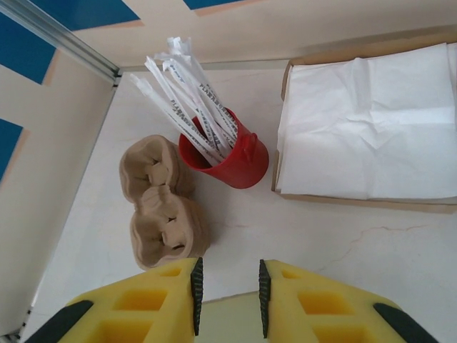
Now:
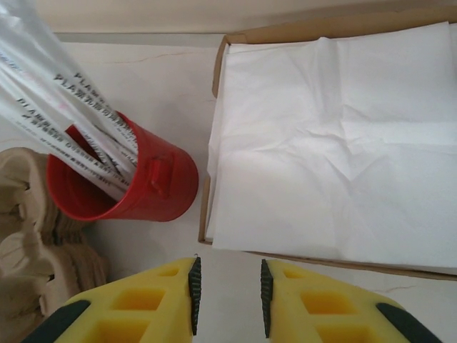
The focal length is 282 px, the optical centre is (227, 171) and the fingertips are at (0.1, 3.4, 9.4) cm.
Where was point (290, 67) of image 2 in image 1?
[334, 78]
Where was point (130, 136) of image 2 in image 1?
[230, 123]
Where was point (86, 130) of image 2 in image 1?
[207, 117]
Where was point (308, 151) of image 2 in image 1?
[347, 132]
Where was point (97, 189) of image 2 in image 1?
[204, 159]
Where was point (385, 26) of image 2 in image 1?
[400, 48]
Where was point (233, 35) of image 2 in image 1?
[295, 59]
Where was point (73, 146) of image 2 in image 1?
[195, 129]
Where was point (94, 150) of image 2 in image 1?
[205, 133]
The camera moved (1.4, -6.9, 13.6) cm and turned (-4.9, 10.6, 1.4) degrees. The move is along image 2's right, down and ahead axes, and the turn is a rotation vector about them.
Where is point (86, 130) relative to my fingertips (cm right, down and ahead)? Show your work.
In image 1: (207, 117)
Lens distortion: small
Corrected for the turn = (207, 117) rotated by (4.9, -10.6, -1.4) degrees = (151, 90)
Disparity in x = 151 - 86 = 65 px
Pixels from centre = 151 - 227 = -76 px
Depth = (focal length * move right - pixels from centre * move ahead) / disparity = (282 * 1.4 - (-76) * 13.6) / 65 = (394.8 - (-1033.6)) / 65 = 1428.4 / 65 = 22.0 cm
Right of the camera = (x - centre x) * depth / focal length = (86 - 227) * 22.0 / 282 = -11.0 cm
Down from the camera = (y - centre y) * depth / focal length = (130 - 171) * 22.0 / 282 = -3.2 cm
Offset = (right, down, depth) - fingertips = (-11.0, -3.2, 22.0) - (0.1, 3.4, 9.4) = (-11.1, -6.6, 12.6) cm
Between the fingers? no
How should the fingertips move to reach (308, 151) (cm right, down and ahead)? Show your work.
In image 1: (347, 132)
Lens distortion: small
Corrected for the turn = (347, 132) rotated by (4.9, -10.6, -1.4) degrees = (289, 108)
Disparity in y = 108 - 151 = -43 px
Pixels from centre = 108 - 171 = -63 px
Depth = (focal length * move down - pixels from centre * move ahead) / disparity = (282 * (-6.9) - (-63) * 13.6) / (-43) = (-1945.8 - (-856.8)) / (-43) = -1089 / (-43) = 25.3 cm
Right of the camera = (x - centre x) * depth / focal length = (308 - 227) * 25.3 / 282 = 7.3 cm
Down from the camera = (y - centre y) * depth / focal length = (151 - 171) * 25.3 / 282 = -1.8 cm
Offset = (right, down, depth) - fingertips = (7.3, -1.8, 25.3) - (0.1, 3.4, 9.4) = (7.2, -5.2, 15.9) cm
Between the fingers? no
